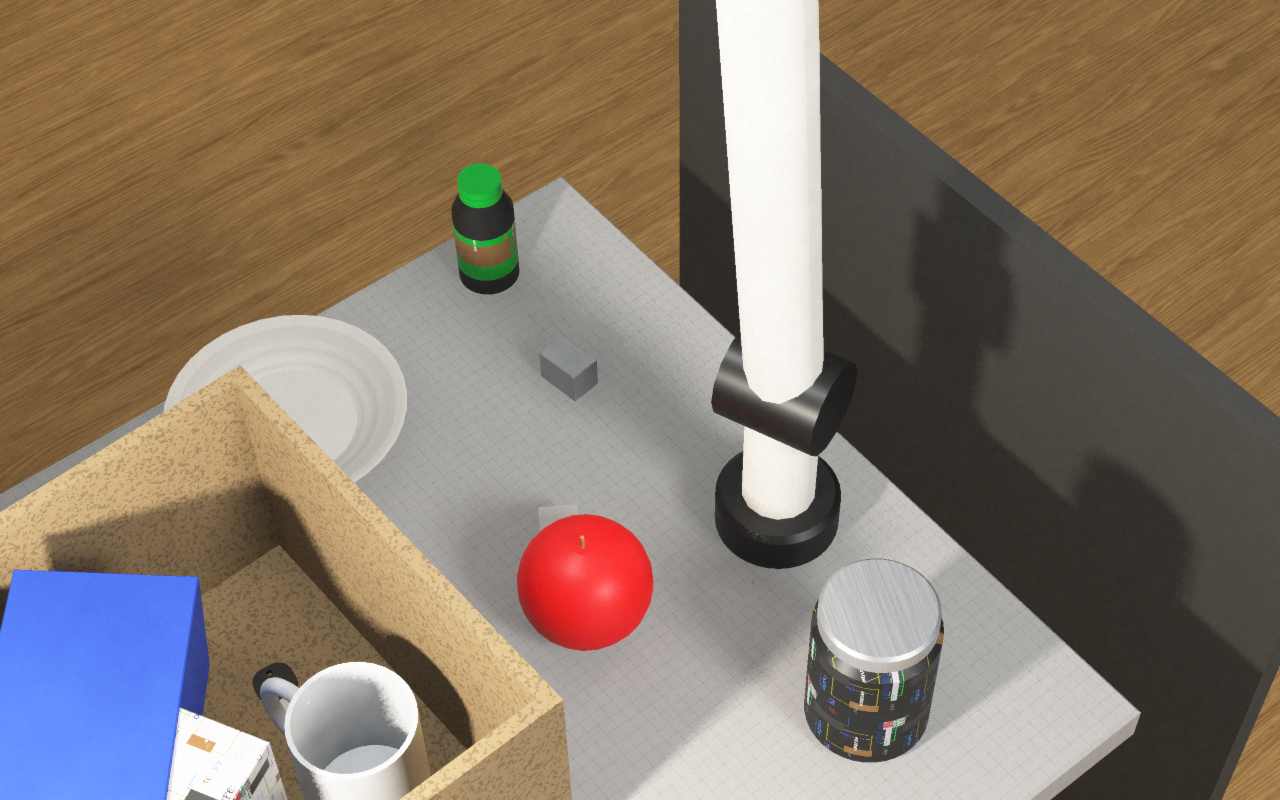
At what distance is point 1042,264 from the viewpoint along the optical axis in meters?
1.323

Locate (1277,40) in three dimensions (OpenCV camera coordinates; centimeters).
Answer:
(78.3, -44.1, 254.6)

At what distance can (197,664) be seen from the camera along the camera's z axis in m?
1.155

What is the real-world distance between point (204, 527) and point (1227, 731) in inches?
27.77

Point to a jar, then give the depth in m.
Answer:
(873, 660), 1.151 m

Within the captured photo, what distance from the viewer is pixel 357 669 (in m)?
1.178

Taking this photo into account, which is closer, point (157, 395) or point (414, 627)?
point (414, 627)

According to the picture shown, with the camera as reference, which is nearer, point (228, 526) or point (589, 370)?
point (228, 526)

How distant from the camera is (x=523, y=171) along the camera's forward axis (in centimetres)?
242.8

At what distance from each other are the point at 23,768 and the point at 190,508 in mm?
237

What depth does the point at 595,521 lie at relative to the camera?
4.154 feet

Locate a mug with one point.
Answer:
(351, 732)

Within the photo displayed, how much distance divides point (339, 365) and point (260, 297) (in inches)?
35.99

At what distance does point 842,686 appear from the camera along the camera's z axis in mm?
1178

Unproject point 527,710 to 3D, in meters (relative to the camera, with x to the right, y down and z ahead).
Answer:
(-0.058, 0.161, 1.073)

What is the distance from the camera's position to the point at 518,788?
1.107 m

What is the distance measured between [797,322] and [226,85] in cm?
154.1

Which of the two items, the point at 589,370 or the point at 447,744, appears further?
the point at 589,370

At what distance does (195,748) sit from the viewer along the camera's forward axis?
1.076 m
